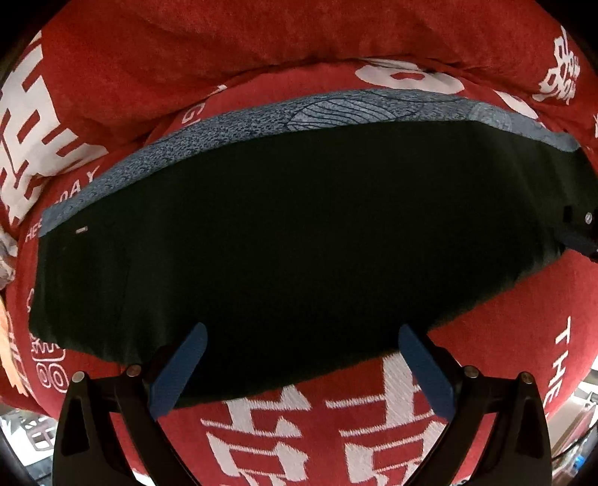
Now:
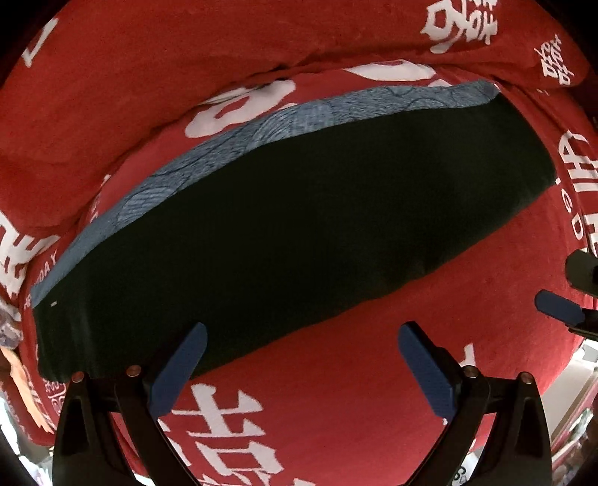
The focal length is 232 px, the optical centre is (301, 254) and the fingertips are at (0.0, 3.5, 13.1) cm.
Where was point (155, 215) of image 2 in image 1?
[348, 133]
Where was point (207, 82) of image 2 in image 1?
[397, 42]
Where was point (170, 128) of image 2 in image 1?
[329, 65]
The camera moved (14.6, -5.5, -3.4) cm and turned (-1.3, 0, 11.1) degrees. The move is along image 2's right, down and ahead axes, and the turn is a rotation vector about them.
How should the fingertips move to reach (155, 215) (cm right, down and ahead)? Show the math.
In image 1: (348, 133)
Lens distortion: too large to triangulate
Estimated depth ≈ 16.6 cm
Right of the camera ≈ -12.4 cm
Down from the camera ≈ -3.3 cm
From the fingertips = (right, down, depth) − fingertips = (-12.4, -3.3, 16.6) − (0.0, 3.5, 13.1) = (-12.4, -6.8, 3.5) cm
Between the fingers? no
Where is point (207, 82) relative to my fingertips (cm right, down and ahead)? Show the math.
In image 1: (397, 42)
Lens distortion: too large to triangulate
Estimated depth ≈ 16.3 cm
Right of the camera ≈ -9.0 cm
Down from the camera ≈ -16.6 cm
From the fingertips = (right, down, depth) − fingertips = (-9.0, -16.6, 16.3) − (0.0, 3.5, 13.1) = (-9.0, -20.1, 3.2) cm
Between the fingers? no
